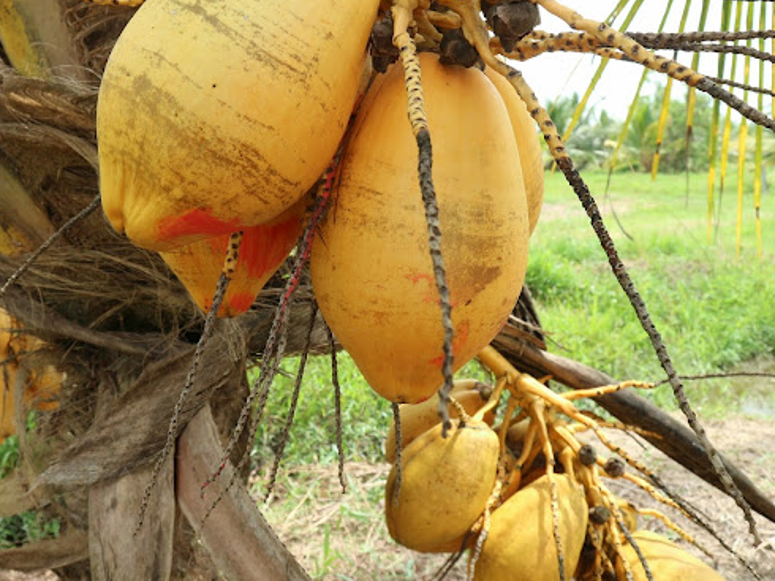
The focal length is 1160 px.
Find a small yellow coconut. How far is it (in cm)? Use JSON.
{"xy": [396, 231], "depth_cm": 75.2}
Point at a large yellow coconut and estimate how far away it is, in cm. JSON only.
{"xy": [236, 79], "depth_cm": 72.0}
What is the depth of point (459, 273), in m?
0.755
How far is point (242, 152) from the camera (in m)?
0.728
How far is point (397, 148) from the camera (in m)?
0.765
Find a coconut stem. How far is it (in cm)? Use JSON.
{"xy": [427, 193], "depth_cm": 64.0}
